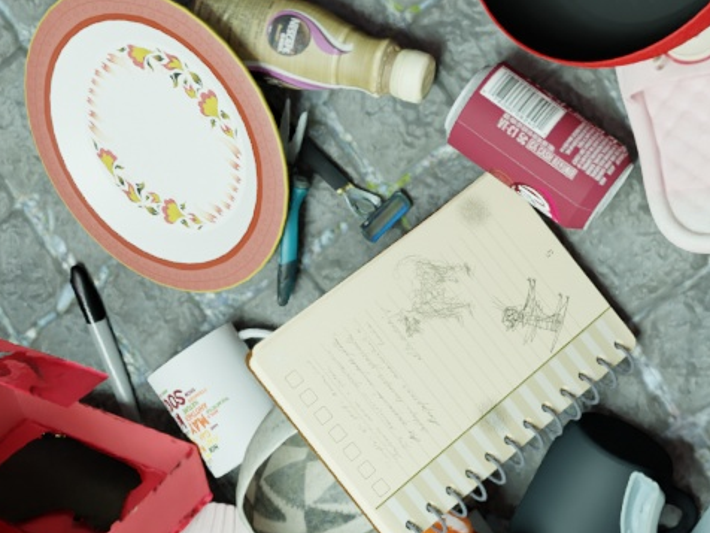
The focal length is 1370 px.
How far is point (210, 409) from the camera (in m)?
0.982
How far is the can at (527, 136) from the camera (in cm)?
88.4
